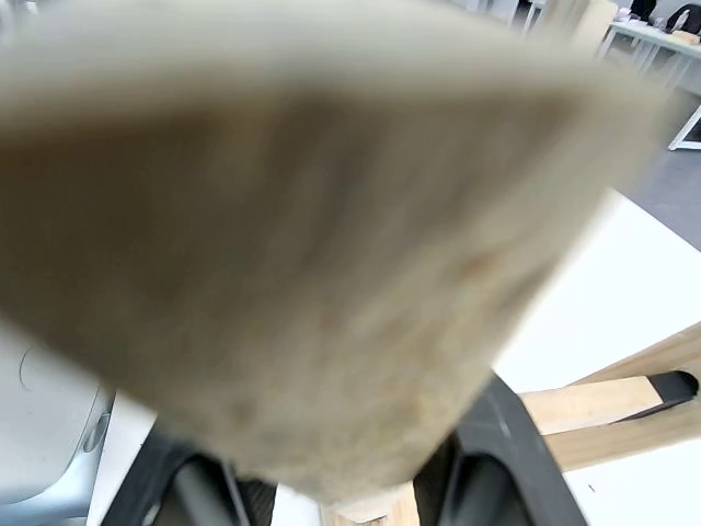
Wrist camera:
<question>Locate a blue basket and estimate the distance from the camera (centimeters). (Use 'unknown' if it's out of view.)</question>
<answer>unknown</answer>
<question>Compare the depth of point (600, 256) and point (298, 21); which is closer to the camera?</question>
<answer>point (298, 21)</answer>
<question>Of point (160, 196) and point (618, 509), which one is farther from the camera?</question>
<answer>point (618, 509)</answer>
